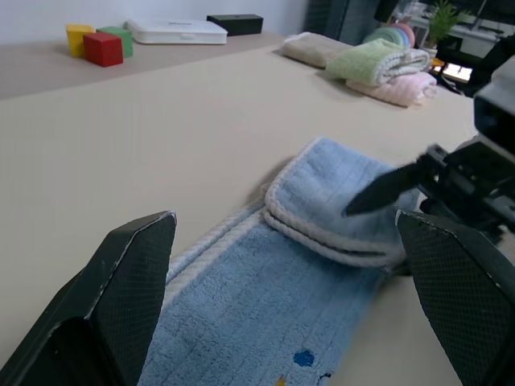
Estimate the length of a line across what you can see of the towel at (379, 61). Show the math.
Actual span: about 14.5 cm
Opposite edges: (337, 76), (414, 49)
Span in pixels = sqrt((414 - 337)^2 + (76 - 49)^2) = 82 px
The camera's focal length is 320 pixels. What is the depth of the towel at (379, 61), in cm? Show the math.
Depth = focal length * actual span / span in pixels = 320 * 14.5 / 82 = 56.6 cm
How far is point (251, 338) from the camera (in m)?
0.171
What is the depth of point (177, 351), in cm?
15.8
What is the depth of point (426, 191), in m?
0.220
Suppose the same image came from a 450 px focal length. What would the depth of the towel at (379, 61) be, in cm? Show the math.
Depth = focal length * actual span / span in pixels = 450 * 14.5 / 82 = 79.6 cm
